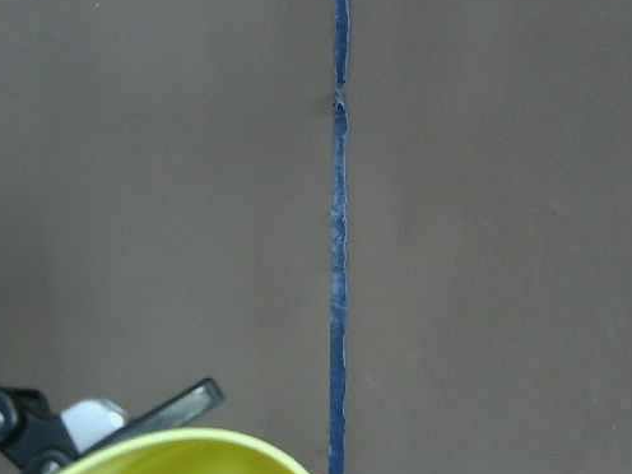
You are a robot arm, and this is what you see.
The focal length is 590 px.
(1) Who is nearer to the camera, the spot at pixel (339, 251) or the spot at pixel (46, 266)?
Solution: The spot at pixel (339, 251).
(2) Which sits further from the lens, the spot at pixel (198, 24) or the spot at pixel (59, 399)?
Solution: The spot at pixel (59, 399).
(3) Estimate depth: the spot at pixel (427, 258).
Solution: 30.8 cm.
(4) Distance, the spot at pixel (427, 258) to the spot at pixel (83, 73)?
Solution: 25.2 cm.
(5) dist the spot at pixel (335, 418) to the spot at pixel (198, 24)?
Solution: 24.3 cm.
